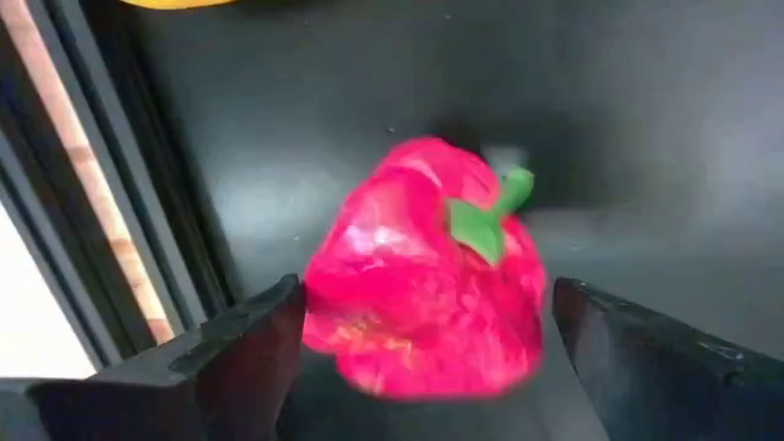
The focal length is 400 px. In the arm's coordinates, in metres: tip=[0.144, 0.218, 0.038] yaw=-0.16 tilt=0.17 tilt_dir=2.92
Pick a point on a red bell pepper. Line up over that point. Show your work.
Red bell pepper: pixel (422, 275)
Spot straight below the gripper: (431, 293)
Error right in the image ≈ -0.002 m
Error up in the image ≈ 0.010 m
Image right, in the arm's axes = (cos(yaw), sin(yaw)) = (cos(-0.16), sin(-0.16)) = (0.987, -0.159)
Image up, in the arm's axes = (-sin(yaw), cos(yaw)) = (0.159, 0.987)
Move = error right · image right + error up · image up = -0.002 · (0.987, -0.159) + 0.010 · (0.159, 0.987) = (0.000, 0.010) m
Target = tip + move = (0.144, 0.218) + (0.000, 0.010) = (0.144, 0.228) m
Length of the move = √(0.000² + 0.010²) = 0.010 m
Lined up already (within 0.02 m)? 0.010 < 0.02, so yes
